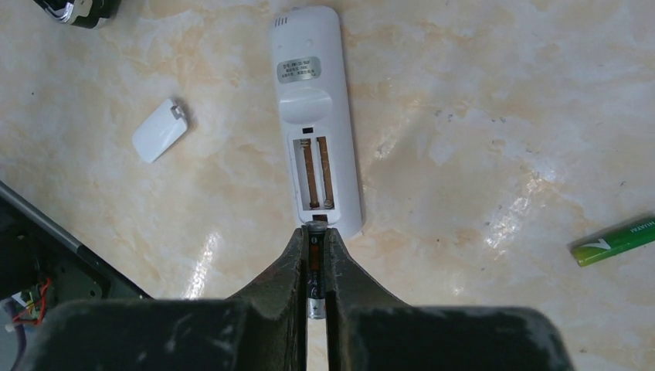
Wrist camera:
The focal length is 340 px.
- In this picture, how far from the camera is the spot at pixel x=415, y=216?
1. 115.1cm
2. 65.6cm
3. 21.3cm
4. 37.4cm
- 3. 21.3cm
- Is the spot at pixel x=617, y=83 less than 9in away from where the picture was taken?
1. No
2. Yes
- 2. Yes
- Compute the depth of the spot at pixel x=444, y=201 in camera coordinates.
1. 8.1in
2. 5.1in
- 1. 8.1in
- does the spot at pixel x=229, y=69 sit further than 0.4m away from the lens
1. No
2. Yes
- 1. No
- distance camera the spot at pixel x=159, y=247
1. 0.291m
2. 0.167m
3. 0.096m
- 1. 0.291m
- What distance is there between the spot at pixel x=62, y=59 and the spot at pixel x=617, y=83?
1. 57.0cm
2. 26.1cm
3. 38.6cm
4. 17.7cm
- 3. 38.6cm
